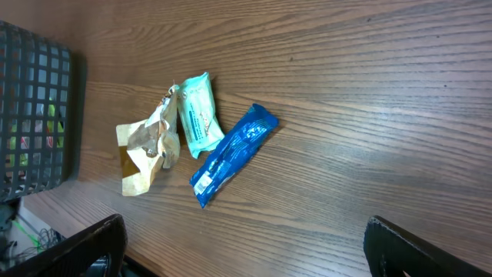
If the blue packet at (238, 146) drifted to the right in the image, would it gain clearance from the brown packet at (147, 138)?
=> Yes.
Which of right or left would make the claim 'the brown packet at (147, 138) isn't on the gripper's ___' the truth, judging by the camera view?
=> Right.
